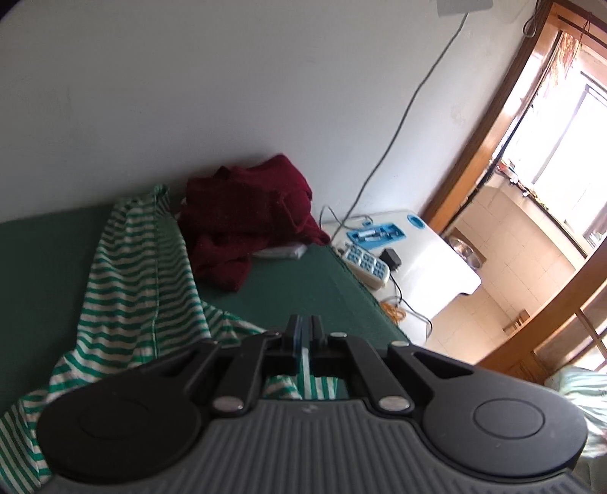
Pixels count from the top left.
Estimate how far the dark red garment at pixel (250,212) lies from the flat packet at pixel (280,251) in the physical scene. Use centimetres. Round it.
about 10 centimetres
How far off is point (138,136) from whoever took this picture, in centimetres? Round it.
about 40 centimetres
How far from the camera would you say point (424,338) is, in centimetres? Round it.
about 72 centimetres
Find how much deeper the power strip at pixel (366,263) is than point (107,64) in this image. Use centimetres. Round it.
about 52 centimetres
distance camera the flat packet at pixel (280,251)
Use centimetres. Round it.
about 52 centimetres
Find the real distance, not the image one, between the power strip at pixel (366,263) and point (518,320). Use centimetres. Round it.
about 215 centimetres
